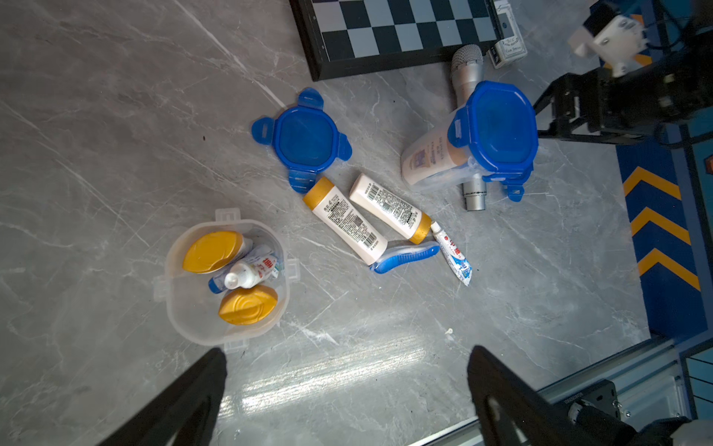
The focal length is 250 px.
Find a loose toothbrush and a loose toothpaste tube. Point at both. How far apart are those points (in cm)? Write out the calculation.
Loose toothbrush: at (405, 257), depth: about 34.3 cm
Loose toothpaste tube: at (453, 255), depth: about 36.5 cm
Gap in the image plane: about 7.6 cm
Depth gap = 36.5 - 34.3 = 2.2 cm
Straight-line distance = sqrt(gap in the image plane^2 + depth gap^2) = sqrt(7.6^2 + 2.2^2) = 7.9 cm
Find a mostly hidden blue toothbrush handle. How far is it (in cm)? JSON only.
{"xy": [214, 285], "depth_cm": 19.1}
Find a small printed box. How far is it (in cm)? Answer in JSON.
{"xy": [507, 41], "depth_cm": 42.7}
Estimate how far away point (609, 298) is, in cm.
47.6
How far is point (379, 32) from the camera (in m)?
0.33
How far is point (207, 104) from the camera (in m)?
0.30
